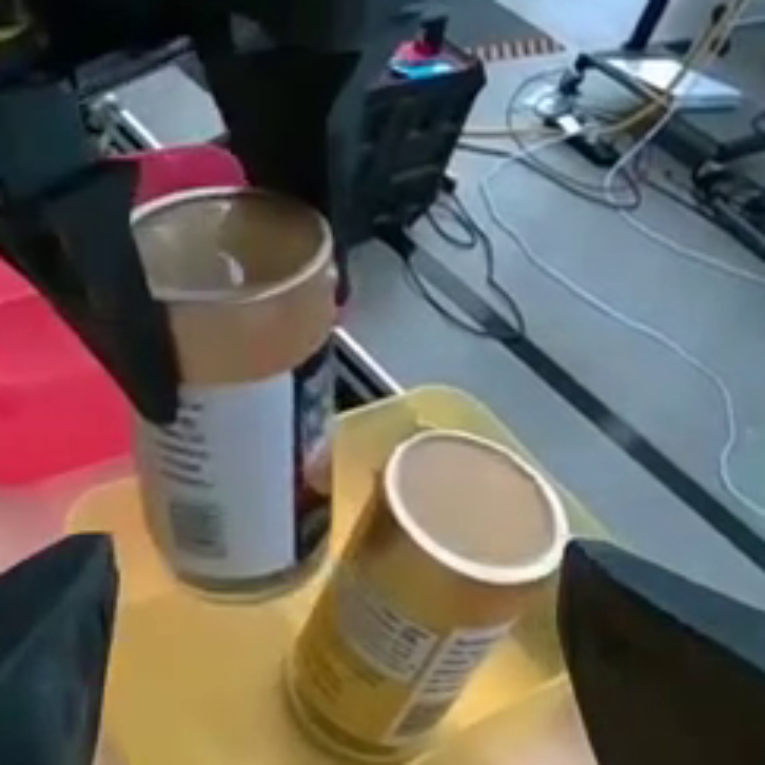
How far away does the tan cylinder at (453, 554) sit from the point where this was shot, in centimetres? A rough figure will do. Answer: 29 cm
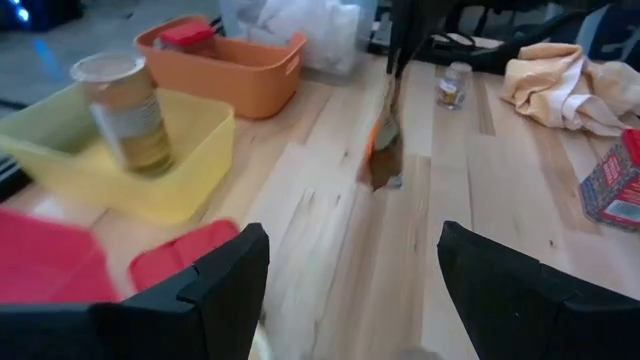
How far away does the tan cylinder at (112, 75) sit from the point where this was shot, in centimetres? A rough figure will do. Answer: 28 cm
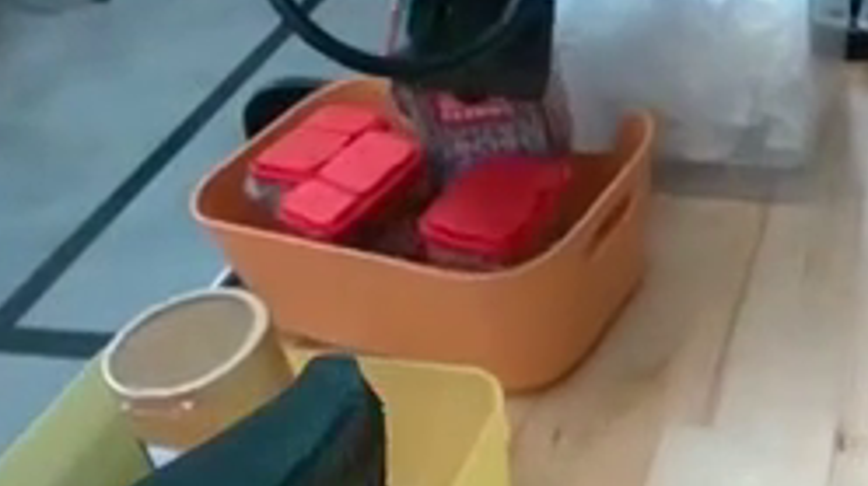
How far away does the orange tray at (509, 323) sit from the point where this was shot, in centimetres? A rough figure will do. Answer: 51 cm
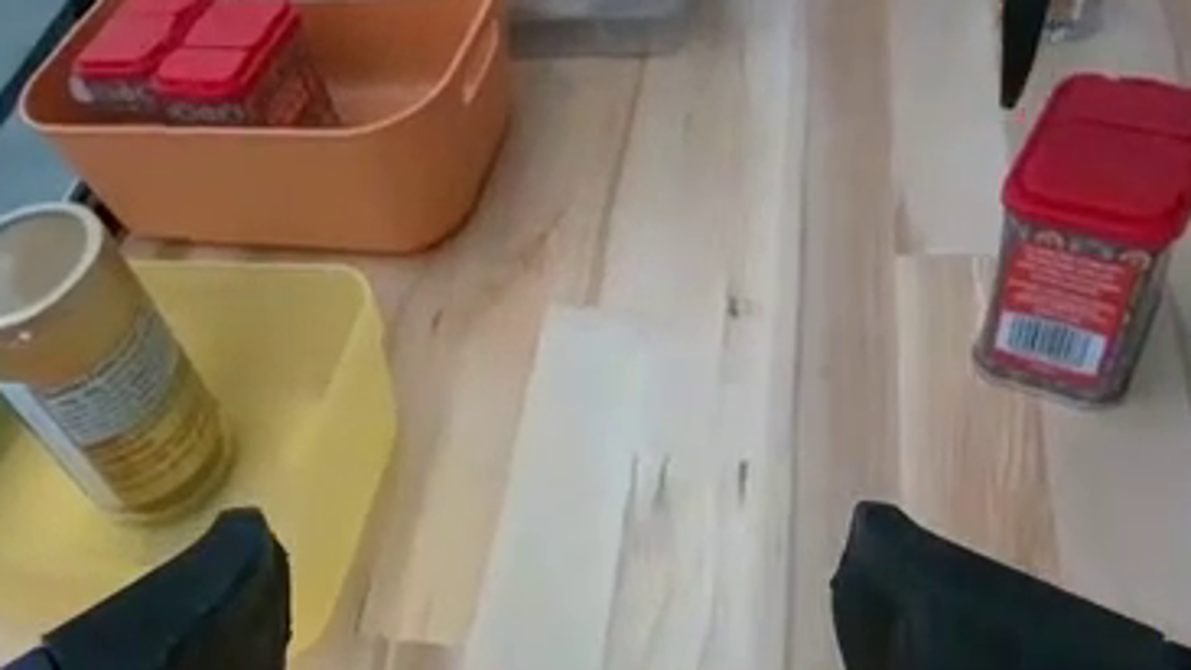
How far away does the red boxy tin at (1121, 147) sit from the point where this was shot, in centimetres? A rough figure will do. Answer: 30 cm
